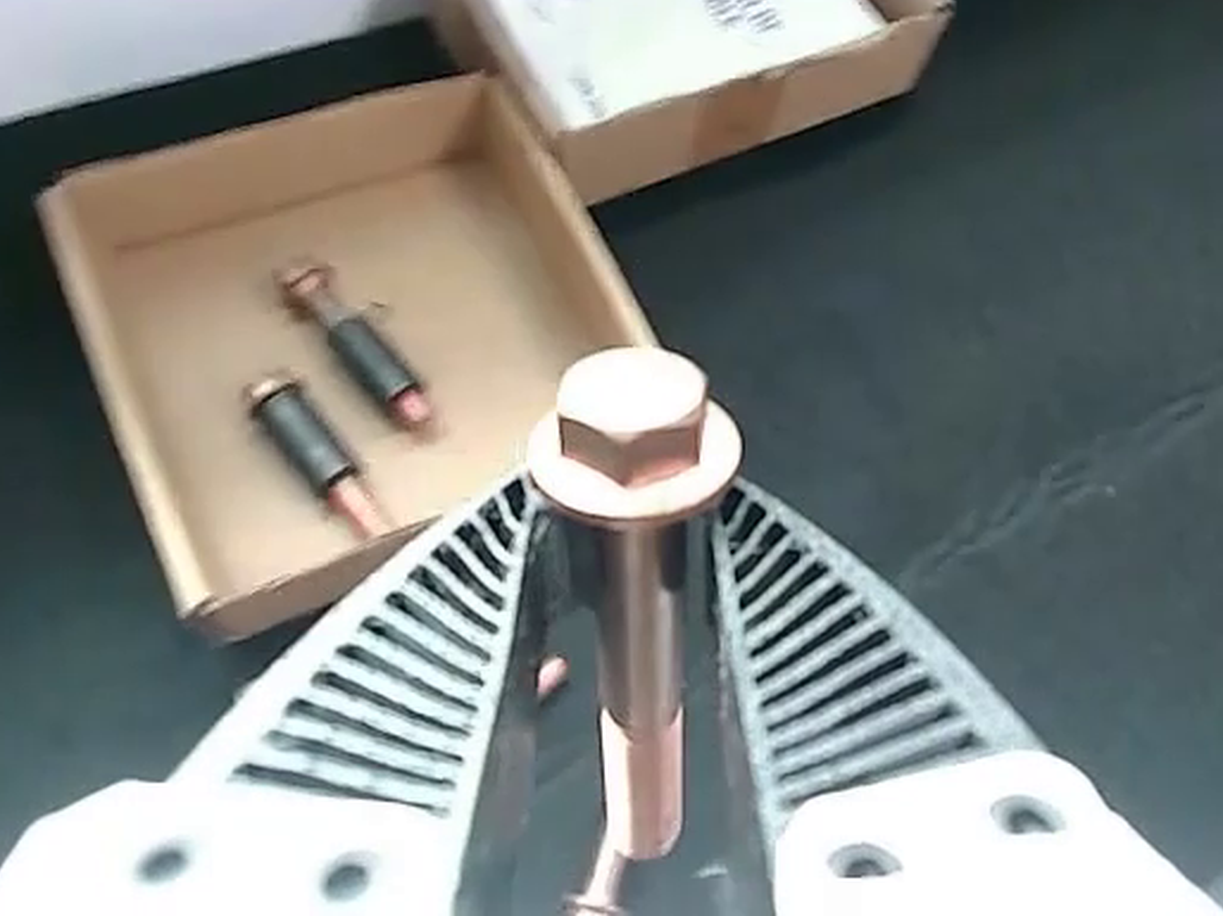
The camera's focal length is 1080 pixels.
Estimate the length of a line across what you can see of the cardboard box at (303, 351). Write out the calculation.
Physical size ≈ 16.4 cm
Edge pixels: (111, 421), (604, 244)
Apparent size = √((604 - 111)² + (421 - 244)²) = 524 px
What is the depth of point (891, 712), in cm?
9.0
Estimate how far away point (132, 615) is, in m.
0.314
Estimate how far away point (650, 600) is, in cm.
12.4
